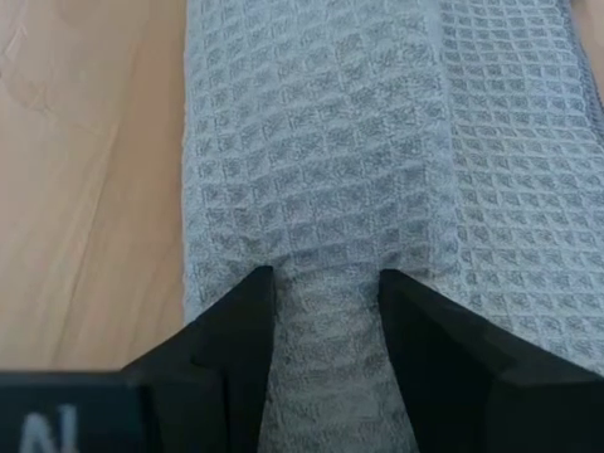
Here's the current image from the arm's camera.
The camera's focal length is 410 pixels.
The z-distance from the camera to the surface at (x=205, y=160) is 11.5 centimetres.
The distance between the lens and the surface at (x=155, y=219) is 11.0 centimetres.
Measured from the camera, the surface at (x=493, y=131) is 14.3 centimetres away.
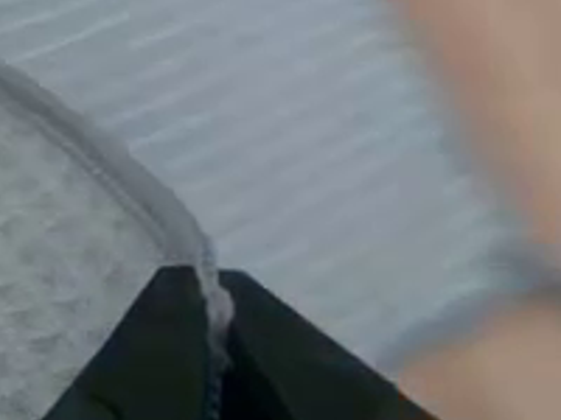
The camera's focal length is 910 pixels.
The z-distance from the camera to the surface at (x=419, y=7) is 24.7 centimetres.
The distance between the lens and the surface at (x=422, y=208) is 23.3 centimetres.
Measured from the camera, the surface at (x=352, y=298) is 22.0 centimetres away.
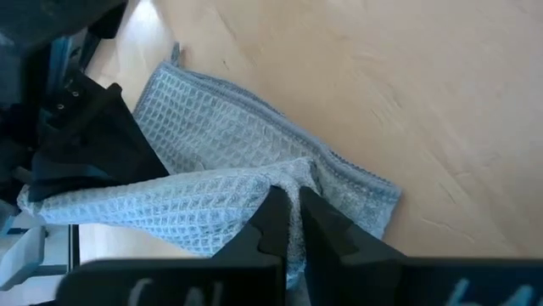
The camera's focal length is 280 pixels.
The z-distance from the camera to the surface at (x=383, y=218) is 9.2 centimetres.
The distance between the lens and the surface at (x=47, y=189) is 16.3 centimetres.
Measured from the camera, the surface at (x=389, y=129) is 9.6 centimetres away.
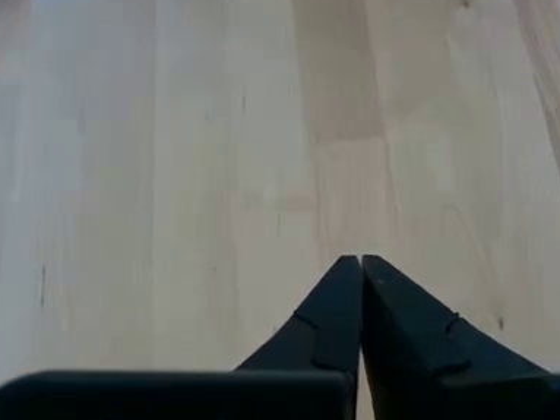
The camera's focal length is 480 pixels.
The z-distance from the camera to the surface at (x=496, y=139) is 26.9 centimetres.
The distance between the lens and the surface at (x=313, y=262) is 26.5 centimetres.
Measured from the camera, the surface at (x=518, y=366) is 5.8 centimetres away.
